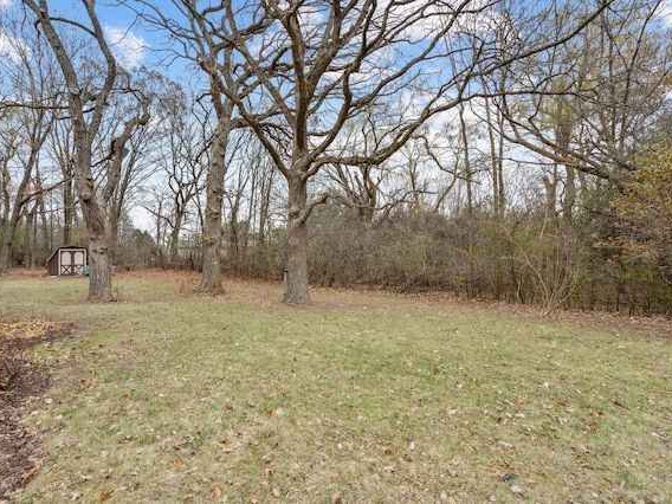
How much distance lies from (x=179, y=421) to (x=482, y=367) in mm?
3446

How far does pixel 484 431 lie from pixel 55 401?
12.7 ft

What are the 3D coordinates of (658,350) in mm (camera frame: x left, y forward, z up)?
(-4791, 5490, -1472)

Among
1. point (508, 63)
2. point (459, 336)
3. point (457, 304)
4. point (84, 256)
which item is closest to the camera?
point (459, 336)

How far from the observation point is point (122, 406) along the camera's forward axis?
326cm

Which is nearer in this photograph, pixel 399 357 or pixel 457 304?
pixel 399 357

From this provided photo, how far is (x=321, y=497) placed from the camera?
7.48ft

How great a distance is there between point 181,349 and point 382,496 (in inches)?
136

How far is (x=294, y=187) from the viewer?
880cm

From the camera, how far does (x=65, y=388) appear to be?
352 cm

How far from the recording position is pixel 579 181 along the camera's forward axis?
11570mm

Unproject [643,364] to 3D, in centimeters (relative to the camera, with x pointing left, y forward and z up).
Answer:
(-394, 474, -146)

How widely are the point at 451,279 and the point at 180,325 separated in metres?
8.93

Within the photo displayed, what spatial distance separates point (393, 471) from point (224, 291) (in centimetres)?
960

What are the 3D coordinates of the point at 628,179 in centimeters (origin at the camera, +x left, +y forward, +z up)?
(-691, 869, 172)

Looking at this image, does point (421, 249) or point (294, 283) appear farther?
point (421, 249)

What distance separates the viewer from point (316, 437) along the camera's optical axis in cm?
292

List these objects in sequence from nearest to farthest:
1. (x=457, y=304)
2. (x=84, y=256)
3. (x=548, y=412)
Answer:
1. (x=548, y=412)
2. (x=457, y=304)
3. (x=84, y=256)

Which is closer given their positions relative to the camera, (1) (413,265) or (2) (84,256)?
(1) (413,265)

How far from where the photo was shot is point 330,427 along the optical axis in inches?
120

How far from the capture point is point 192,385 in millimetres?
3736

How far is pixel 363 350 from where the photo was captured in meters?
4.96

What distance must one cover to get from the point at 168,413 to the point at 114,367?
1.39 meters
